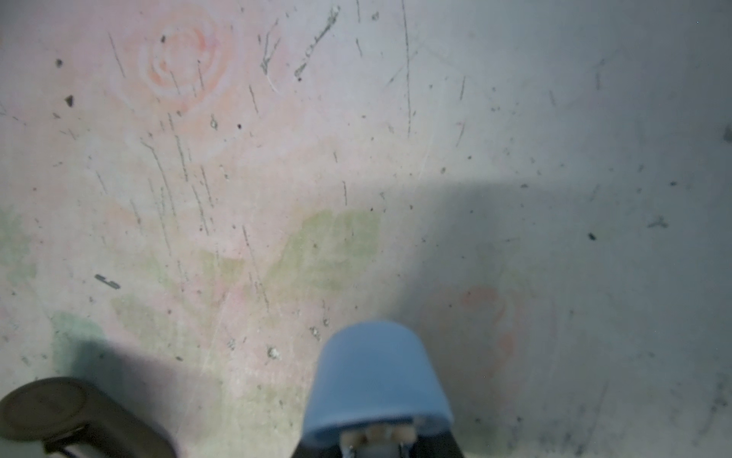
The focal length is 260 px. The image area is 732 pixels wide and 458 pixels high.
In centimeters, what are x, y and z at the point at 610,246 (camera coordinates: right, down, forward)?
(8.1, 0.2, 8.7)

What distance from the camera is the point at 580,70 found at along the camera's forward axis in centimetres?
8.5

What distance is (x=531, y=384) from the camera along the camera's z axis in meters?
0.093

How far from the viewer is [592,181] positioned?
87 millimetres

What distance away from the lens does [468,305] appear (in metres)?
0.094

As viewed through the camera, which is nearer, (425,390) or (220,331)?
(425,390)

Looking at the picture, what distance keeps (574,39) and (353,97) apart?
0.075m

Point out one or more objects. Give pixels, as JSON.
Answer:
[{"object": "light-blue stapler", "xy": [376, 372]}]

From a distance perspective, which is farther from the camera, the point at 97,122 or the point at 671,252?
the point at 97,122

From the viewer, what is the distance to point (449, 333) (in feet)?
0.311

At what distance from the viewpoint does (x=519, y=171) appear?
0.293ft

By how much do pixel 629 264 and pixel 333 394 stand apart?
4.10 inches

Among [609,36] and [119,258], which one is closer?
[609,36]

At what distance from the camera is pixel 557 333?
0.297 feet

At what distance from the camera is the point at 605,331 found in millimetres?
89

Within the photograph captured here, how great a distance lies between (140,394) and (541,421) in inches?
6.42

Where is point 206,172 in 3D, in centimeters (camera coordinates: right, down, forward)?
(-6.6, -2.5, 10.3)

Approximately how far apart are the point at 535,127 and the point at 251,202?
10.6 centimetres
